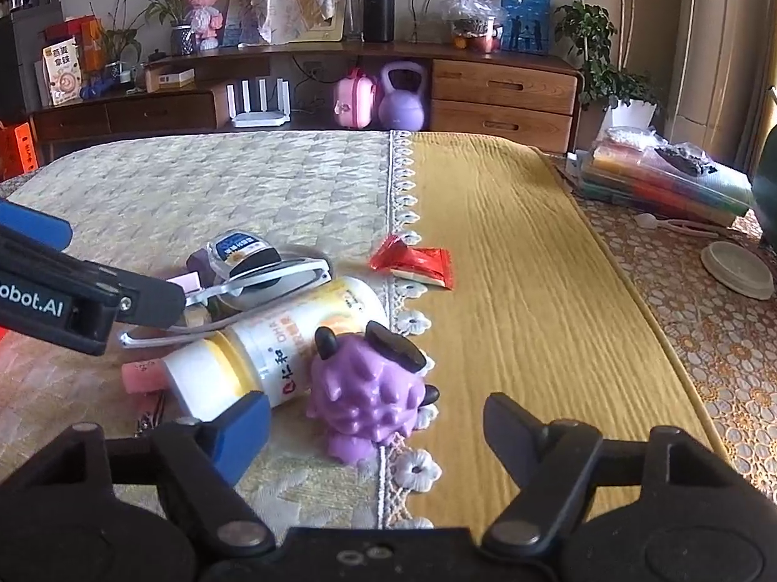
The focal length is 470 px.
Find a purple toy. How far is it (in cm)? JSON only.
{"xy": [367, 388], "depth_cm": 18.4}
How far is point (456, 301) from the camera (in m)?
0.303
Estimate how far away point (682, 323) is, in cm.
28.9
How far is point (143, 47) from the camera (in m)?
1.834
